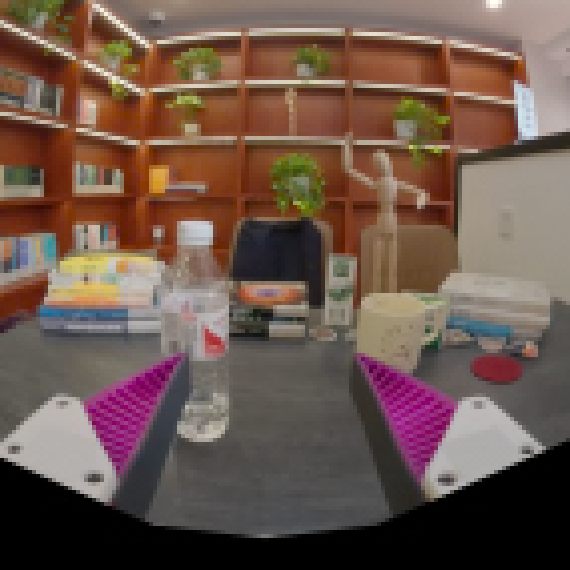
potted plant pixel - [295, 182]
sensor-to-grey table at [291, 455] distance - 0.3 metres
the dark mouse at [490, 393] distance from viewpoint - can't see any dark mouse
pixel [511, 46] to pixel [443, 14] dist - 0.8 metres
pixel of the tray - no tray in view
